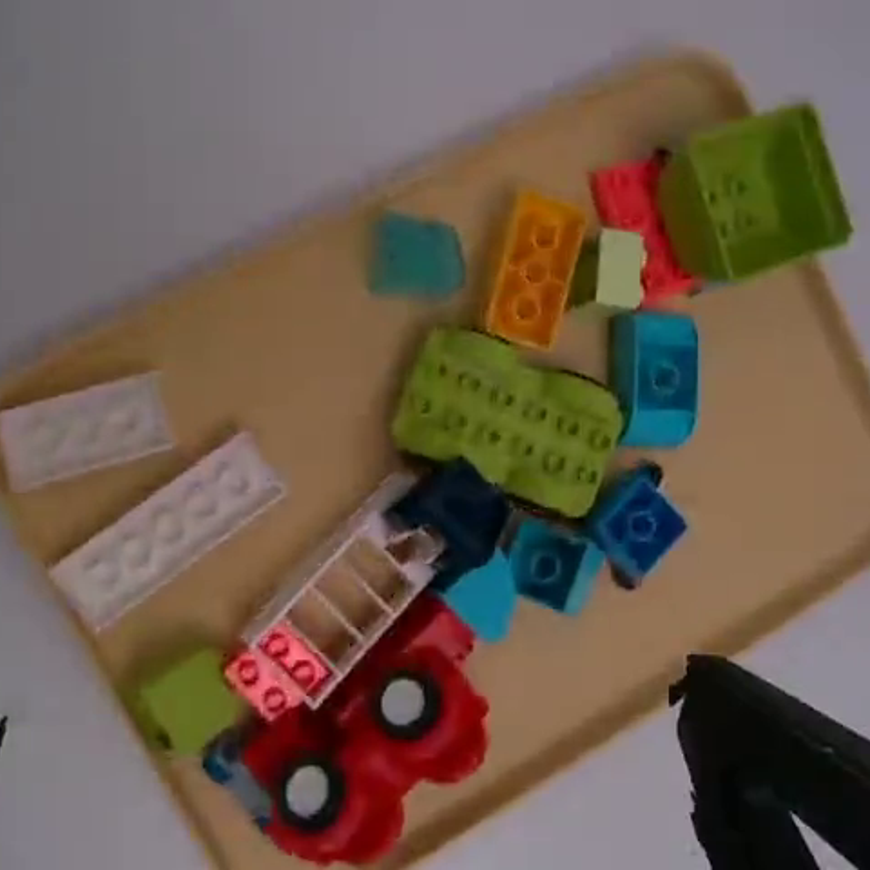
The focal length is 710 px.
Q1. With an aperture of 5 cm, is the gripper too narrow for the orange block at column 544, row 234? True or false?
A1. false

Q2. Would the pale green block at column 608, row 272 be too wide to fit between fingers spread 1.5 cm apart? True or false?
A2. true

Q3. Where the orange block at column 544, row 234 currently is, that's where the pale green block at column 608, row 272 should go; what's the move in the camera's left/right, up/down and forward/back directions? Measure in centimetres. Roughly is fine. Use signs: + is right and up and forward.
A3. -3, 2, 1

